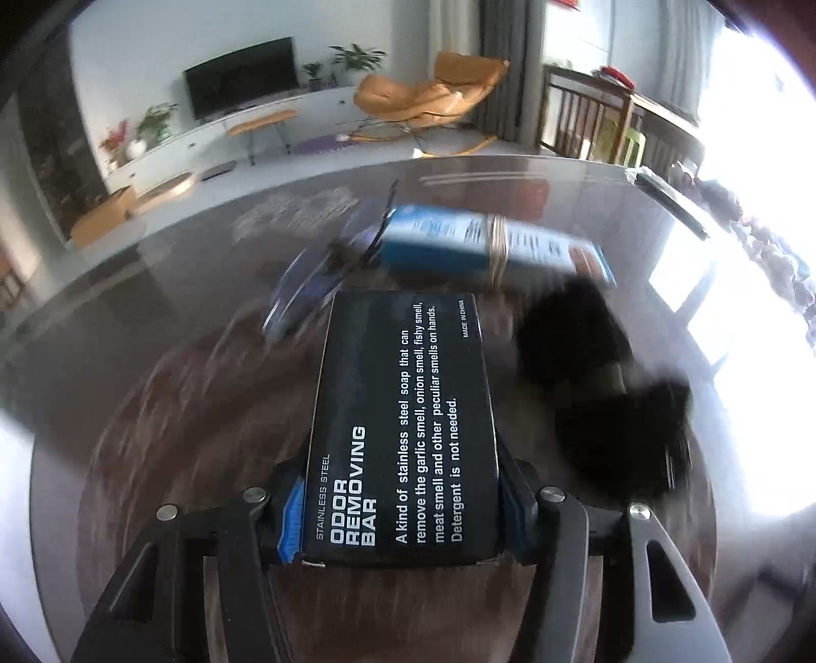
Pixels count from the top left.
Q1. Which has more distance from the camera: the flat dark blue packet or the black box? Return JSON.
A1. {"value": "flat dark blue packet"}

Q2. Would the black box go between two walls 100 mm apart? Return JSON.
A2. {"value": true}

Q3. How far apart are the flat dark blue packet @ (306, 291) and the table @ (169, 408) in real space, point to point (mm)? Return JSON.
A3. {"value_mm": 106}

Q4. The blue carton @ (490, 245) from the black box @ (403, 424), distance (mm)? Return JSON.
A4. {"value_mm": 125}

